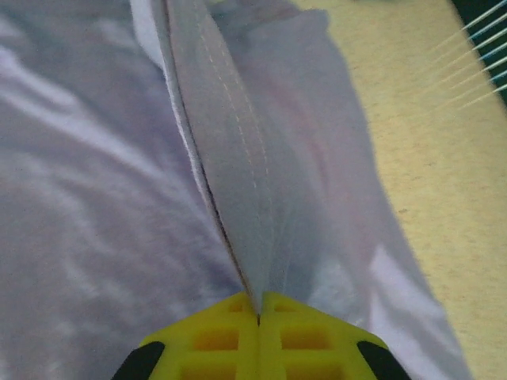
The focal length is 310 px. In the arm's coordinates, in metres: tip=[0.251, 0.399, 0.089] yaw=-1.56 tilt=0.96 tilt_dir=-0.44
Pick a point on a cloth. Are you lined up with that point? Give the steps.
Cloth: pixel (115, 203)
Going straight down, the gripper lands at: (182, 310)
Error right in the picture ≈ -0.037 m
Error up in the picture ≈ 0.048 m
Picture right, in the arm's axes = (cos(yaw), sin(yaw)) = (cos(-1.56), sin(-1.56)) = (0.011, -1.000)
Picture up, in the arm's axes = (-sin(yaw), cos(yaw)) = (1.000, 0.011)
Move = error right × picture right + error up × picture up = -0.037 × (0.011, -1.000) + 0.048 × (1.000, 0.011) = (0.048, 0.038) m
Target = tip + move = (0.251, 0.399) + (0.048, 0.038) = (0.299, 0.437) m
Distance to move = √(0.048² + 0.038²) = 0.061 m
Lined up (within 0.02 m)? 0.061 ≥ 0.02, so no
